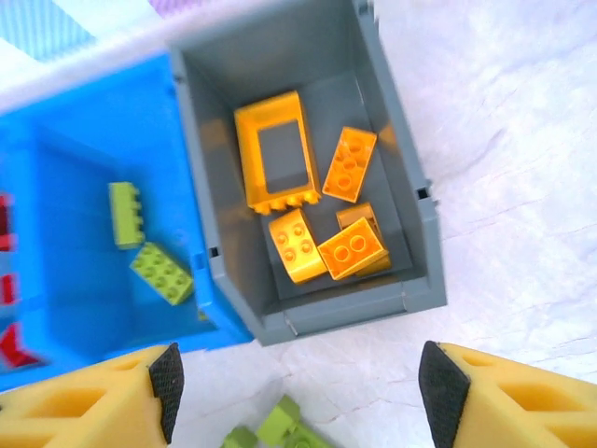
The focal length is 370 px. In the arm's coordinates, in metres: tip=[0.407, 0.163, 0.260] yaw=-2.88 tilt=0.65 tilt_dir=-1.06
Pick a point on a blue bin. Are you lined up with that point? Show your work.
Blue bin: pixel (84, 169)
Where the gripper would land if lowered vertically: (347, 312)
Gap right in the image ≈ -0.257 m
Gap up in the image ≈ 0.138 m
Image right, in the arm's axes = (cos(yaw), sin(yaw)) = (cos(-2.88), sin(-2.88)) = (-0.966, -0.259)
Image up, in the arm's axes = (-sin(yaw), cos(yaw)) = (0.259, -0.966)
Move = gap right × image right + gap up × image up = -0.257 × (-0.966, -0.259) + 0.138 × (0.259, -0.966) = (0.284, -0.067) m
Goal = tip + move = (0.407, 0.163) + (0.284, -0.067) = (0.691, 0.096) m
Distance to move = √(0.284² + (-0.067)²) = 0.292 m
Lined up (within 0.02 m)? 0.292 ≥ 0.02, so no
